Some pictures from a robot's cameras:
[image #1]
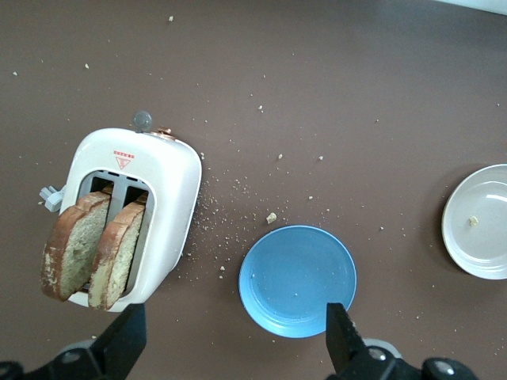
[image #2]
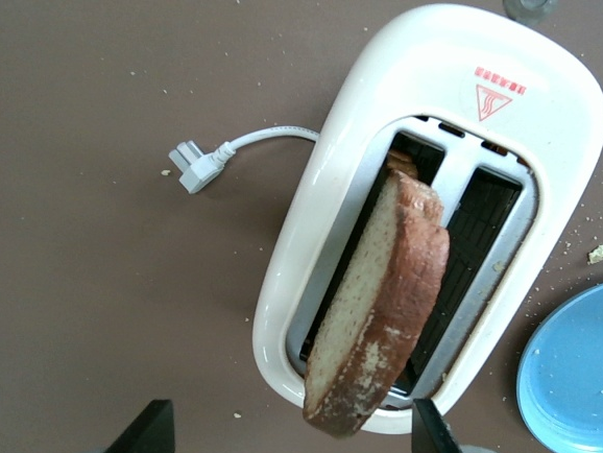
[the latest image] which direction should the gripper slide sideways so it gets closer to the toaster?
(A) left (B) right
(B)

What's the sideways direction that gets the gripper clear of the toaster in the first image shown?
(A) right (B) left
(A)

